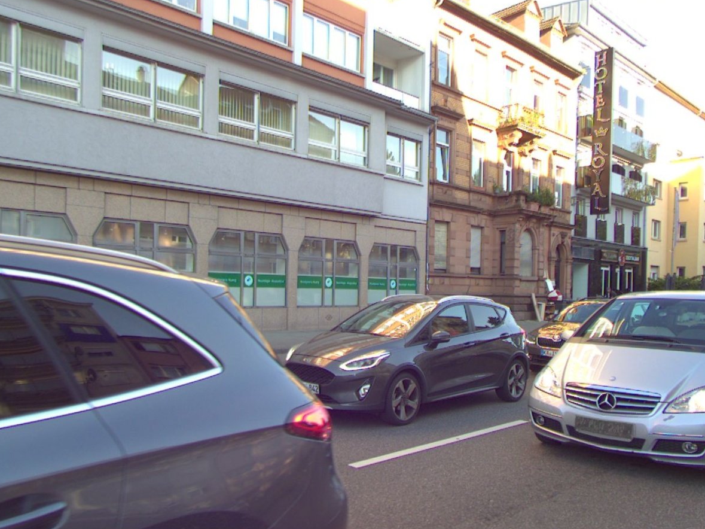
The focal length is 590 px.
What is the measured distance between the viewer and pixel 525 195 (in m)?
27.3

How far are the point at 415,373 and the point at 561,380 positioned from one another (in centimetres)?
171

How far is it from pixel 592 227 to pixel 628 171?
6.23 meters

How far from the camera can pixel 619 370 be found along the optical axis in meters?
5.46

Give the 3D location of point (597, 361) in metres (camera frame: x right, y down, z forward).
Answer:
(2.28, 0.88, 5.69)

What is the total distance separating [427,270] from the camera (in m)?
24.4

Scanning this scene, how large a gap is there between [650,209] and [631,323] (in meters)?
38.5

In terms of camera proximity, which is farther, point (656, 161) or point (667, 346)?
point (656, 161)

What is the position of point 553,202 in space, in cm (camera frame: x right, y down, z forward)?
(935, -276, 2860)

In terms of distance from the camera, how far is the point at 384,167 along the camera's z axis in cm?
2193

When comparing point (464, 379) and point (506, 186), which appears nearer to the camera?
point (464, 379)

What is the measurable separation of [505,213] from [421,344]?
2164 centimetres

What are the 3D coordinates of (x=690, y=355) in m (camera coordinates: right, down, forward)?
(2.95, 0.77, 5.39)

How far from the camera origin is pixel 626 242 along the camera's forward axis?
3860 centimetres

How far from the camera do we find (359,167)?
68.8 ft

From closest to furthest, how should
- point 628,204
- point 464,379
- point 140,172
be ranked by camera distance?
point 464,379 → point 140,172 → point 628,204

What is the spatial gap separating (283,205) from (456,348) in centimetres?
1234

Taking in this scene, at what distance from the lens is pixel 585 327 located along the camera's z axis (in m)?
6.49

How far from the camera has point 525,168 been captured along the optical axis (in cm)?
2987

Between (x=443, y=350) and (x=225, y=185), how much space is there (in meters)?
11.2

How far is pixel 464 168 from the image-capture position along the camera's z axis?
2642cm

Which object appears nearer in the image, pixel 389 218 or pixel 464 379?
pixel 464 379

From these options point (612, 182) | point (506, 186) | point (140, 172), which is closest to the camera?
point (140, 172)
